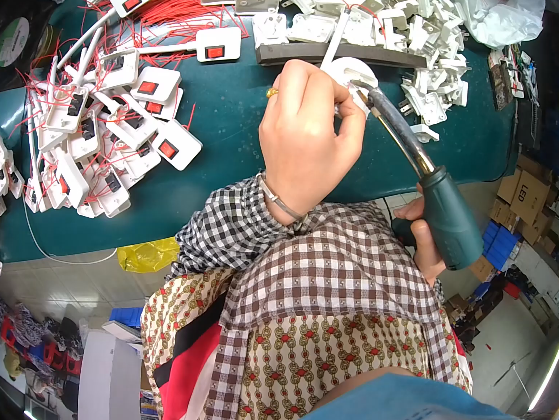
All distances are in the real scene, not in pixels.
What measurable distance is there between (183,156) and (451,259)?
10.83 inches

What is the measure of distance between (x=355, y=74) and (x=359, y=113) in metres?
0.044

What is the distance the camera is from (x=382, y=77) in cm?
24.6

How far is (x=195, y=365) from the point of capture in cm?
15.2

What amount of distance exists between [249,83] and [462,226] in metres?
0.255

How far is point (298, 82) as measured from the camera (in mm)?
141

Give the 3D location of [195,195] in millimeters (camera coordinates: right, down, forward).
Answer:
(-108, -19, 271)

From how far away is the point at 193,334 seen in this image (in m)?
0.168

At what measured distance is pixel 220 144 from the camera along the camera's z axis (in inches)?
9.79

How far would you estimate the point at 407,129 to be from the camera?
0.147 metres

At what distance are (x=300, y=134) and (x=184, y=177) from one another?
174mm

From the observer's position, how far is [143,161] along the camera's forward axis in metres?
0.197

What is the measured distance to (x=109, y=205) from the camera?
7.82 inches

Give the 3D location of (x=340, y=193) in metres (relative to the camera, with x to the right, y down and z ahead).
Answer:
(0.092, -0.025, 0.326)

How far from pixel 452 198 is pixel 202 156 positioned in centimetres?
26.1

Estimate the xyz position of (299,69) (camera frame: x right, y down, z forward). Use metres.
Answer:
(0.015, -0.103, 0.139)

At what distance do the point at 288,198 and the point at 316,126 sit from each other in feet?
0.240

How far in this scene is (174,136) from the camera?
0.201 meters
